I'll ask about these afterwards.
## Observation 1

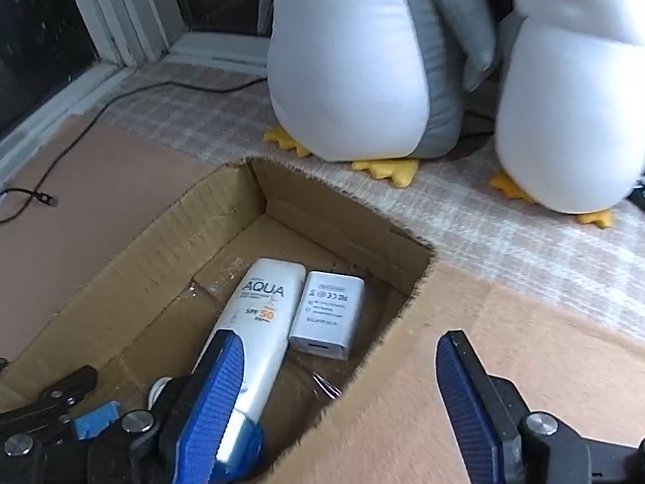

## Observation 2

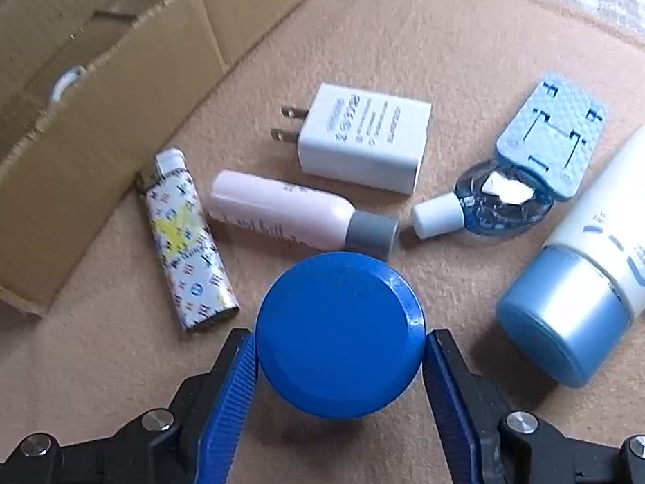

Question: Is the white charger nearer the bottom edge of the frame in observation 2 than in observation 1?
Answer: No

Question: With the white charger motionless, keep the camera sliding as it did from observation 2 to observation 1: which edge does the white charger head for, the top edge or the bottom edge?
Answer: The bottom edge

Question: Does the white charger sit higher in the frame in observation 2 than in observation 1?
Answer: Yes

